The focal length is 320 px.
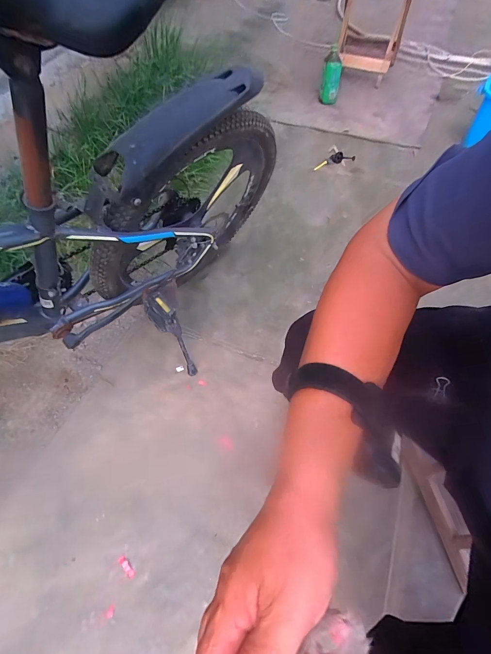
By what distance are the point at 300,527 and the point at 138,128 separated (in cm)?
51.4

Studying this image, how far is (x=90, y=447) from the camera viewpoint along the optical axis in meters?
0.730

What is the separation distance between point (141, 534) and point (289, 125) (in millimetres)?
1542

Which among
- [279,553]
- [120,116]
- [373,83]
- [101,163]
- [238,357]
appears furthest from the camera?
[373,83]

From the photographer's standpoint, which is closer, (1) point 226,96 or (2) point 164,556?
(1) point 226,96

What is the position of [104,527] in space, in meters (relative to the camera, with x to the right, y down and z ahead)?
(-0.296, 0.421, 0.668)

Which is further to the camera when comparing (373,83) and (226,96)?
(373,83)

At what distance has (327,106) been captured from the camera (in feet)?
4.723

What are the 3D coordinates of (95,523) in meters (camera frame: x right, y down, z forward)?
(-0.314, 0.412, 0.667)

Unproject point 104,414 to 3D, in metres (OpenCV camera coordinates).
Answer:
(-0.341, 0.211, 0.770)

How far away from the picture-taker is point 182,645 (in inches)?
23.40

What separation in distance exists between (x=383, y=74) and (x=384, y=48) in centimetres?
9.9

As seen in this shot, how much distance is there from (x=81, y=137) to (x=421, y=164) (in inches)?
52.06

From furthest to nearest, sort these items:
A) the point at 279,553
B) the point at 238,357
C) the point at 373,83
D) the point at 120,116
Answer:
1. the point at 373,83
2. the point at 120,116
3. the point at 238,357
4. the point at 279,553

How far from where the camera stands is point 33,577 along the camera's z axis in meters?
0.628

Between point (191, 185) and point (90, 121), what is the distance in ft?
1.560

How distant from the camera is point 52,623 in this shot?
595 mm

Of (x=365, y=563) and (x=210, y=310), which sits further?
(x=210, y=310)

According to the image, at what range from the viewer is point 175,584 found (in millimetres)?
636

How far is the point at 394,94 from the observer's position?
58.75 inches

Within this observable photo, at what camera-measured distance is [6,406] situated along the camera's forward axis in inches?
32.32

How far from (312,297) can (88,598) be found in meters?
0.854

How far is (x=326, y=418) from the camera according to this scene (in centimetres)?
22.8
